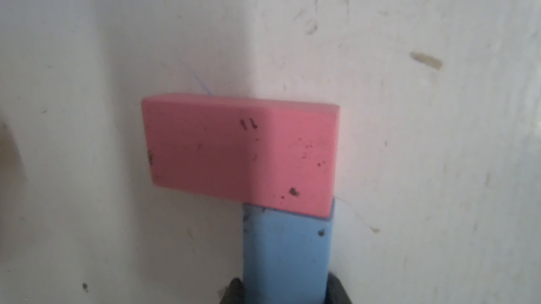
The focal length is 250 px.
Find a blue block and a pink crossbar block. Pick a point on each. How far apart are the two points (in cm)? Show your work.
Blue block: at (285, 244), depth ~ 7.9 cm
Pink crossbar block: at (241, 152), depth ~ 7.3 cm
Gap in the image plane ~ 3.0 cm
Depth gap = 7.9 - 7.3 = 0.6 cm
Total distance = sqrt(gap in the image plane**2 + depth gap**2) = sqrt(3.0**2 + 0.6**2) = 3.1 cm
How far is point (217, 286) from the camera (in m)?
0.112
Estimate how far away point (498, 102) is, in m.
0.066
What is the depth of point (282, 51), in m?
0.077
